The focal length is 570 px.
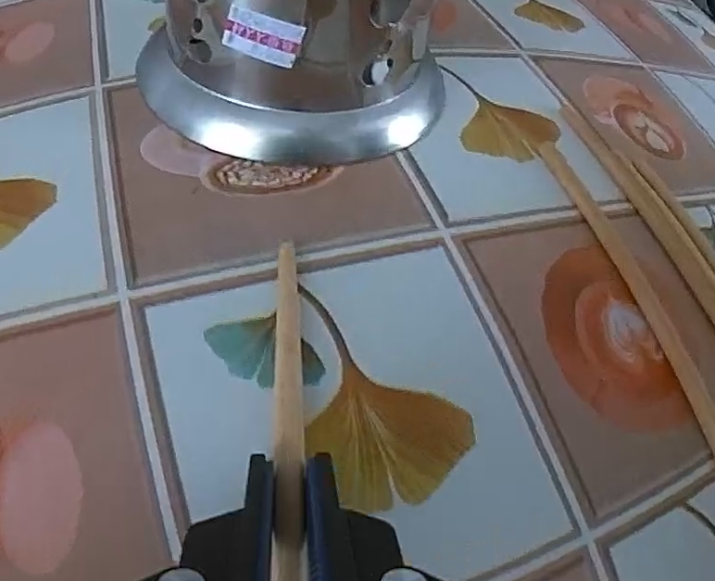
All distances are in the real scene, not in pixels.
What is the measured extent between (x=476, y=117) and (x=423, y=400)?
0.410ft

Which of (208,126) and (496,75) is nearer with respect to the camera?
(208,126)

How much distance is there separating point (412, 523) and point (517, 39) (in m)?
0.240

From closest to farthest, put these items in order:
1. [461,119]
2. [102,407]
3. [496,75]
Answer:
1. [102,407]
2. [461,119]
3. [496,75]

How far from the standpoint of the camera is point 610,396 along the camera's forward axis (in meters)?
0.156

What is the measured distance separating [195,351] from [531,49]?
22.6cm

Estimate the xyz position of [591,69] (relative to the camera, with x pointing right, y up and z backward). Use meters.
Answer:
(0.125, 0.116, -0.266)

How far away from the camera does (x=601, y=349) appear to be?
6.48 inches

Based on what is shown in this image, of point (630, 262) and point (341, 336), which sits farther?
point (630, 262)

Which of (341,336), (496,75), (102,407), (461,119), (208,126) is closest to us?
(102,407)

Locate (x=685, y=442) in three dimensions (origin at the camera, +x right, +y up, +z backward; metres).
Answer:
(0.104, -0.044, -0.152)

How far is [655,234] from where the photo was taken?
0.202 metres

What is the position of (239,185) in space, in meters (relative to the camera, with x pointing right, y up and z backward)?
(-0.036, 0.033, -0.173)

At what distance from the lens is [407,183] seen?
0.187 metres

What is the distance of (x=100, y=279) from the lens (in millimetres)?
146

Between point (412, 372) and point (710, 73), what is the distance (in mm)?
337

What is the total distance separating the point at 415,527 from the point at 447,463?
0.060 feet

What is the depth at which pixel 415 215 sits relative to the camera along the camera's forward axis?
17.9cm

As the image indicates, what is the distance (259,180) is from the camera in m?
0.176

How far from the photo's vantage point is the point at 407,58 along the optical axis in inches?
7.19

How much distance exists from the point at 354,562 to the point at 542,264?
12.6 cm

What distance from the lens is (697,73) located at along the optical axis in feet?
1.018

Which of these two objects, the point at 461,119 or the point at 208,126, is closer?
the point at 208,126
